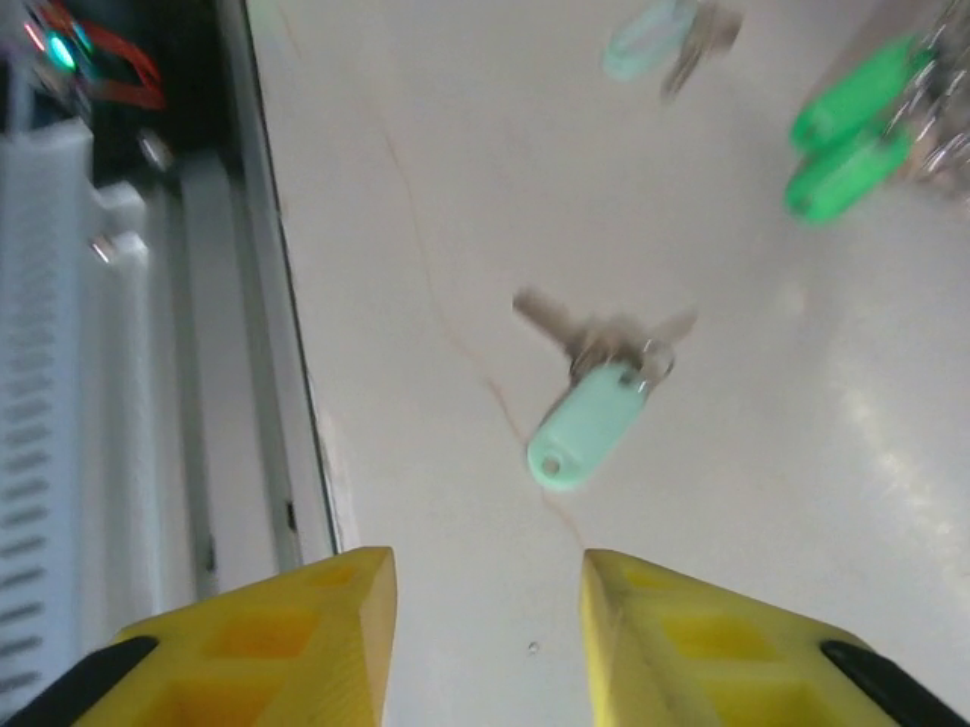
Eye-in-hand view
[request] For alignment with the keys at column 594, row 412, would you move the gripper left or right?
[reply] right
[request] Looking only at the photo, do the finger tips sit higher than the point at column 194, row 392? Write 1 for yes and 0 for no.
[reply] 0
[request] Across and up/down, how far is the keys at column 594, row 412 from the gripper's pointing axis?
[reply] 3.6cm to the right and 3.3cm down
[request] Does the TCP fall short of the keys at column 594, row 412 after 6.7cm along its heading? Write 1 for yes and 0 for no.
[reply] 1
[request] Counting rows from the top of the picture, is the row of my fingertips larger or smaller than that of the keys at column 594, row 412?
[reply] larger
